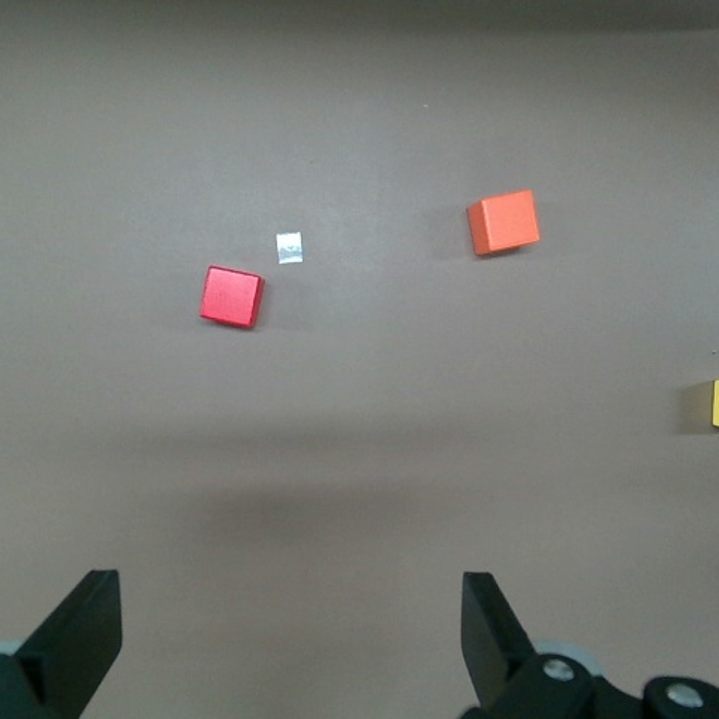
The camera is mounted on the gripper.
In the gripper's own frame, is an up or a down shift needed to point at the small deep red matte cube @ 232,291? up
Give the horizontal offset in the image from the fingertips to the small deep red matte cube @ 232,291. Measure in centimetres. 8.0 centimetres left
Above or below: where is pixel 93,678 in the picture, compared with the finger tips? below
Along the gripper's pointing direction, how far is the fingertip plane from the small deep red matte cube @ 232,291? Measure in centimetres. 38.6 centimetres
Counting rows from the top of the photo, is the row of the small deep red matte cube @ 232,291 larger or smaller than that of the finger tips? smaller
